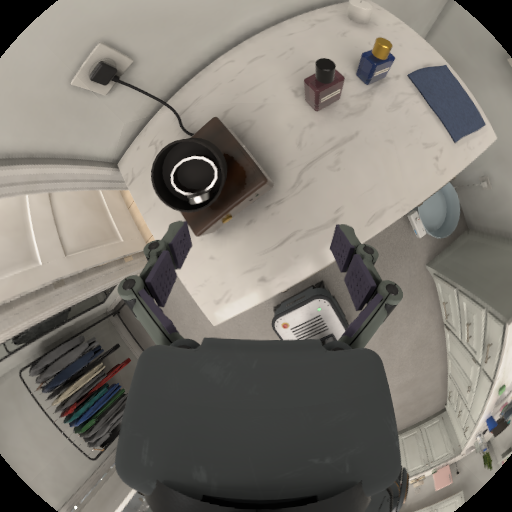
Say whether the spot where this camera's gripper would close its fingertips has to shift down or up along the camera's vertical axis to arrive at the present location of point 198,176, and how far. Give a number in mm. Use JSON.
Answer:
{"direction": "up", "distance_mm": 90}

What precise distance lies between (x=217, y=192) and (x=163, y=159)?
8.9 centimetres

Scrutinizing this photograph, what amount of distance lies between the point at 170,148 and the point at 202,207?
0.09 metres

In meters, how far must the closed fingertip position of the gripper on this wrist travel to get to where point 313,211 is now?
0.18

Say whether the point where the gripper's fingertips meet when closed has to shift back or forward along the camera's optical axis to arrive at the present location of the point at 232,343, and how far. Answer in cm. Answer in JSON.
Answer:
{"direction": "back", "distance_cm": 8.4}

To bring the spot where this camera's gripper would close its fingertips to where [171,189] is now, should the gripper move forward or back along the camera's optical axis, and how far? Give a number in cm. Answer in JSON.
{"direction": "forward", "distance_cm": 10.7}

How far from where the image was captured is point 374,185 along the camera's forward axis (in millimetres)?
257

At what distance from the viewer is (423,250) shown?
101.0 centimetres

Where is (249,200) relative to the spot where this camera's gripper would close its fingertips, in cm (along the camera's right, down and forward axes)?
(-1.4, -6.7, 14.4)

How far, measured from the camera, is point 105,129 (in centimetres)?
26.8

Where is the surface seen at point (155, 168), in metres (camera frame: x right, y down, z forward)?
(-0.125, -0.109, 0.203)

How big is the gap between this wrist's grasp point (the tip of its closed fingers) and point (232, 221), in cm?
20.2

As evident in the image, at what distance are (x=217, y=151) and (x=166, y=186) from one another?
9.2 cm

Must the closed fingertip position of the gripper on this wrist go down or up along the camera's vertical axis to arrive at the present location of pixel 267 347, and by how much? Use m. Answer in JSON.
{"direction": "down", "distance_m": 0.043}

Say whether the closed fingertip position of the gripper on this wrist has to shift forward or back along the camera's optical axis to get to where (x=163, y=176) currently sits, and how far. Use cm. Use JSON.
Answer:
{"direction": "forward", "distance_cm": 9.5}

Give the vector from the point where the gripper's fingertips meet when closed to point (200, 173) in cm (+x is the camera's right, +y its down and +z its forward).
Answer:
(-7.8, -9.4, 9.7)

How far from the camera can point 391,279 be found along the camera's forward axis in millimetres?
1122

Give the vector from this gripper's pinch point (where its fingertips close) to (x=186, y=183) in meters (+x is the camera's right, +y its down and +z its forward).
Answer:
(-0.099, -0.083, 0.104)

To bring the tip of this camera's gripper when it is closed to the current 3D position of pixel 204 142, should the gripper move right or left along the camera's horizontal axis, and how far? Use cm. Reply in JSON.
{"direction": "left", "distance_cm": 6.3}

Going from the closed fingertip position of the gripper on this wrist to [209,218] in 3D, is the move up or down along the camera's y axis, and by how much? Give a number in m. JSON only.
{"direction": "up", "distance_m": 0.039}
